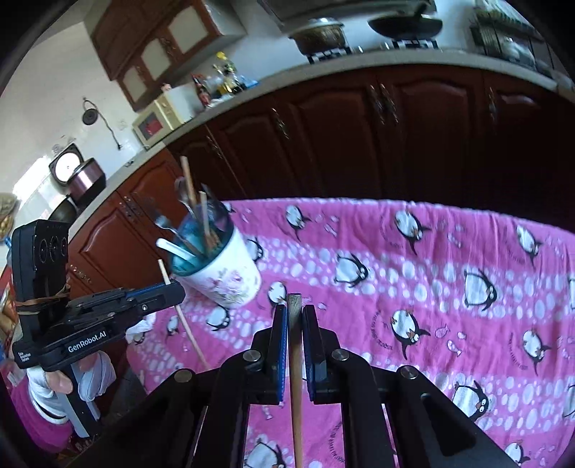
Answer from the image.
I'd like the distance from the camera to point (206, 270). Answer in metres. Tell me briefly.
Answer:
From where the picture was taken, point (206, 270) is about 0.27 metres away.
need distance point (313, 186) to point (206, 270)
Answer in metres. Tell me briefly.
Answer:
Going straight from point (313, 186) to point (206, 270) covers 0.85 metres.
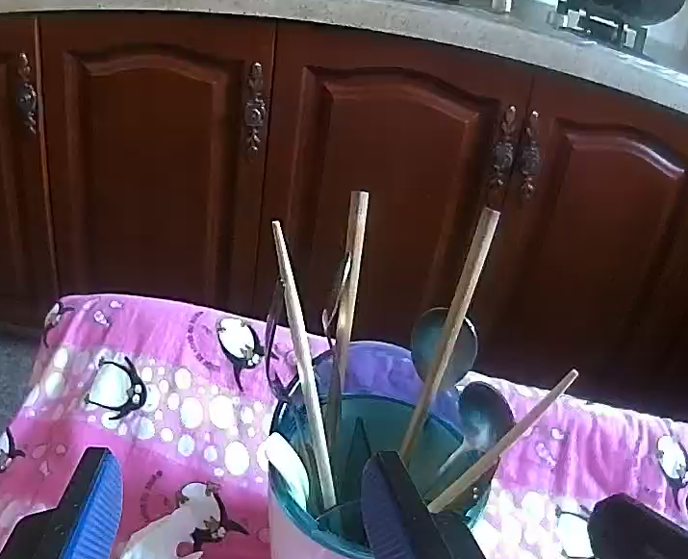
I'd like the distance from the camera to point (157, 63). Answer in metres. Tell me briefly.
Answer:
From where the picture was taken, point (157, 63) is about 0.87 metres away.
need distance point (365, 272) to point (419, 141)
Answer in metres. Tell me briefly.
Answer:
Going straight from point (365, 272) to point (419, 141) covers 0.26 metres.
